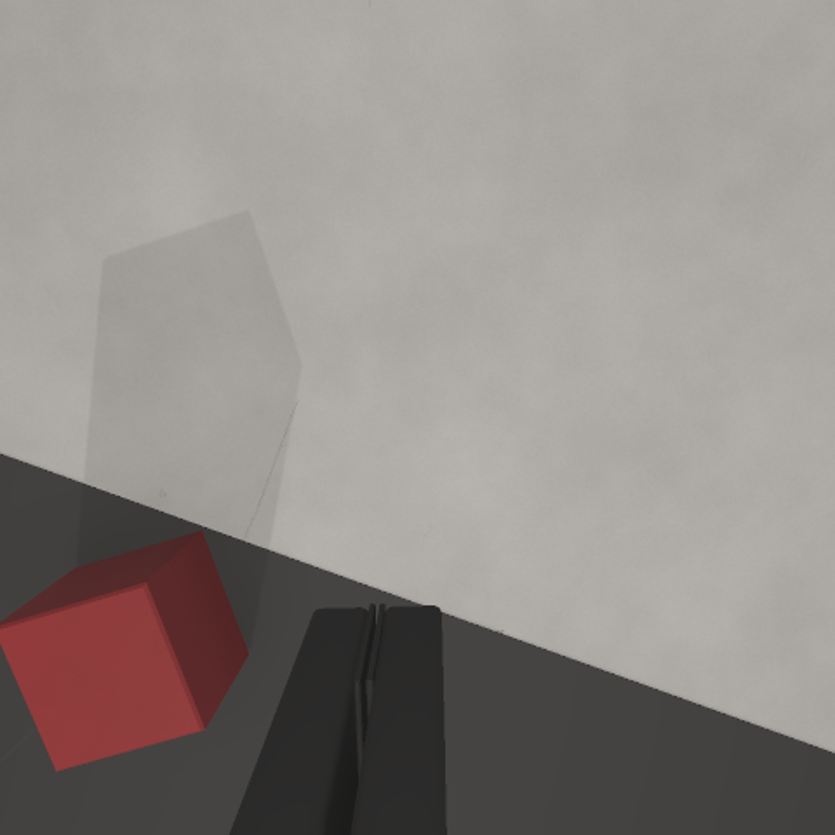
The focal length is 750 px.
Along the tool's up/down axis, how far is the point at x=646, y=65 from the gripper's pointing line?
Up: 13.1 cm
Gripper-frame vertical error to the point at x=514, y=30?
Up: 14.2 cm
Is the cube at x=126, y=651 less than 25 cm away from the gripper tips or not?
Yes
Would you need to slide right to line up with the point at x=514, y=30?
Yes
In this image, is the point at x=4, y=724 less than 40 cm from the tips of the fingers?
Yes
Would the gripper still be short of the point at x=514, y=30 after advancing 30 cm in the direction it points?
No
